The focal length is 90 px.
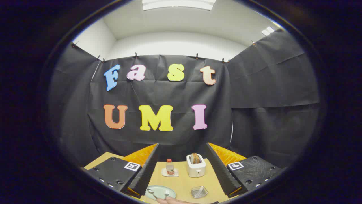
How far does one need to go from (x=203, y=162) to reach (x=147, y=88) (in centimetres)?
94.3

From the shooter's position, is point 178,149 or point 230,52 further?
point 230,52

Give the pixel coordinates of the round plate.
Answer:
(159, 190)

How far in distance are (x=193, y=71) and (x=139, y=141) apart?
3.588ft

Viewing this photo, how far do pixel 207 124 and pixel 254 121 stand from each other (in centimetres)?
51.7

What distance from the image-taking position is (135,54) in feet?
3.216

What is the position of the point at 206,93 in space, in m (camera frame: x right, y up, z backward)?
(0.259, 0.128, -1.015)

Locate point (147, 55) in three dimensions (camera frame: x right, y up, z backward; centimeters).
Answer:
(-48.5, 73.5, -99.1)

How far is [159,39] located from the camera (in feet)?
3.598

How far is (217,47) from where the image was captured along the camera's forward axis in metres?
1.188

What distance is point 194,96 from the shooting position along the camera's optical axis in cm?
98.5

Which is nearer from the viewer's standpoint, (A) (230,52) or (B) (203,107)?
(B) (203,107)

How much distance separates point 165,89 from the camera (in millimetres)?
948

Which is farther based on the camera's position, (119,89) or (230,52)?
(230,52)

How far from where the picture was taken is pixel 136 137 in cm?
79.6

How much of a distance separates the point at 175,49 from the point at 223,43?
94.0cm

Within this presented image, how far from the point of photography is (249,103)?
73.3 cm

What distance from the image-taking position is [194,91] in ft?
3.244
